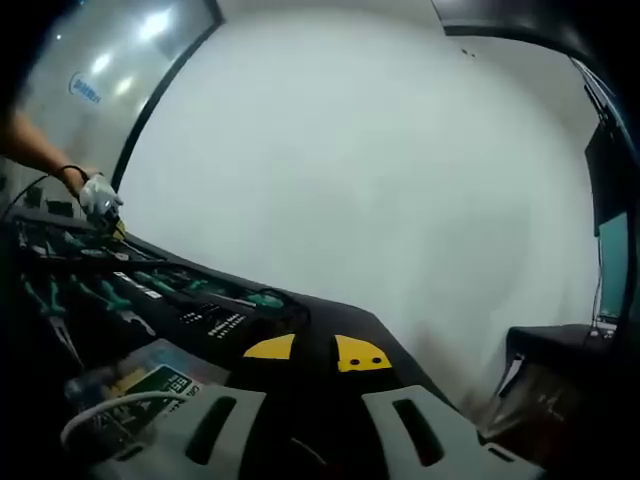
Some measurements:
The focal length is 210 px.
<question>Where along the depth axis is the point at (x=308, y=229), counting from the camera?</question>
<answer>63.4 cm, roughly.</answer>
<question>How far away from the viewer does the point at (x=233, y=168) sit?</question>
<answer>Maybe 66.1 cm.</answer>
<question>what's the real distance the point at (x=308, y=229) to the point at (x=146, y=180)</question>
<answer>approx 77.2 cm</answer>
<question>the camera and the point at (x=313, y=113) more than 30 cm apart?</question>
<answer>yep</answer>
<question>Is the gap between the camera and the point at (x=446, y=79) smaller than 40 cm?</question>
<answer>nope</answer>
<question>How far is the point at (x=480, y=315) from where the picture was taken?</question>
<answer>Maybe 57.8 cm.</answer>
